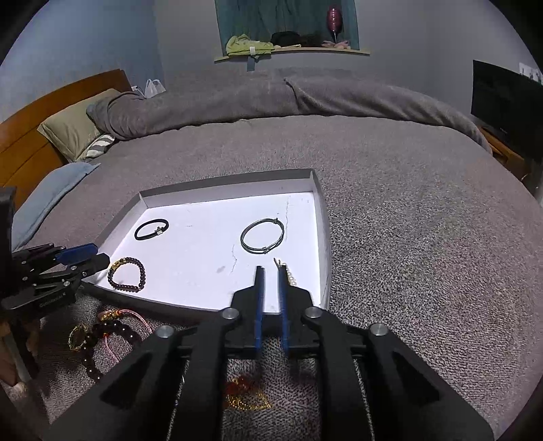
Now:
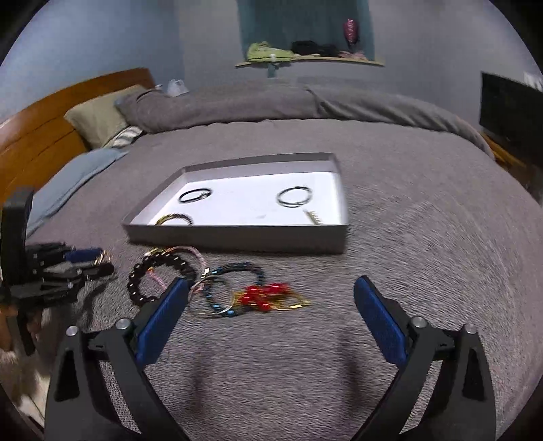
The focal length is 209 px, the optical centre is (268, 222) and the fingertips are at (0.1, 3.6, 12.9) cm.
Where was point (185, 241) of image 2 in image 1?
[135, 304]
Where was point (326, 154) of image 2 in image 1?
[306, 170]
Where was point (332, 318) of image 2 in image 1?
[298, 423]
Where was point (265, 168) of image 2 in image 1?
[232, 190]
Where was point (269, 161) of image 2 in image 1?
[237, 182]
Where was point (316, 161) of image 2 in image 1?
[294, 179]
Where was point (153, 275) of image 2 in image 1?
[106, 344]
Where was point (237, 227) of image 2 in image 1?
[184, 308]
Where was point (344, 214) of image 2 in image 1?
[324, 270]
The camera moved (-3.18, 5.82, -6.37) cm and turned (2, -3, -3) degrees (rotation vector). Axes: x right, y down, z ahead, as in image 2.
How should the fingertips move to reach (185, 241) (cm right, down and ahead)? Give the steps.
In image 1: (135, 304)
Lens distortion: too large to triangulate
Depth by eye ~ 22.7 cm
Right of the camera ~ -9.6 cm
Down from the camera ~ 2.1 cm
From the fingertips = (right, down, depth) - fingertips = (-9.6, 2.1, 22.7) - (0.1, 3.6, 12.9) = (-9.7, -1.5, 9.8) cm
Would the fingertips close on that exact spot? no
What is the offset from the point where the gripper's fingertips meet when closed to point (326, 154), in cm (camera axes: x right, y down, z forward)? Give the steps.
In image 1: (306, 170)
Lens distortion: too large to triangulate
Depth by eye ~ 32.1 cm
Right of the camera ~ 9.5 cm
Down from the camera ~ -11.1 cm
From the fingertips = (right, down, depth) - fingertips = (9.5, -11.1, 32.1) - (0.1, 3.6, 12.9) = (9.4, -14.7, 19.2) cm
Would the fingertips close on that exact spot? no
